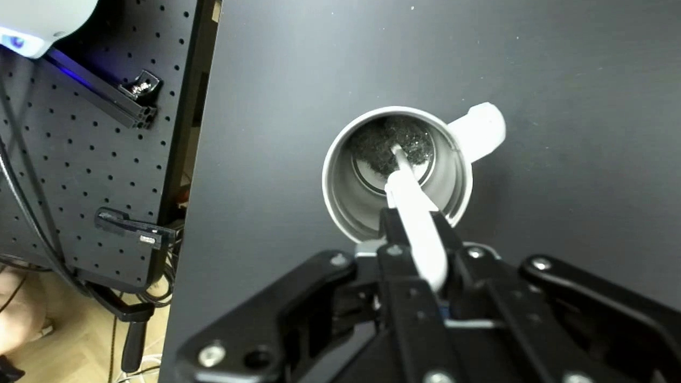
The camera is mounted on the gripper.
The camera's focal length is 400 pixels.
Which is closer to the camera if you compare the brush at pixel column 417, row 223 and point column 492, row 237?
Going with the brush at pixel column 417, row 223.
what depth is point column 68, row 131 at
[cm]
49.3 centimetres from the camera.
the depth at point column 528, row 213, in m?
Somewhere near 0.444 metres.
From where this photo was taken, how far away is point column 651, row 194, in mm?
Estimated at 425 millimetres.
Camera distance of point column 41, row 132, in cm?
It's about 49.8 centimetres away.
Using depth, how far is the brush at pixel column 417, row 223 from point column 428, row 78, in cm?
They're about 32.0 centimetres apart.
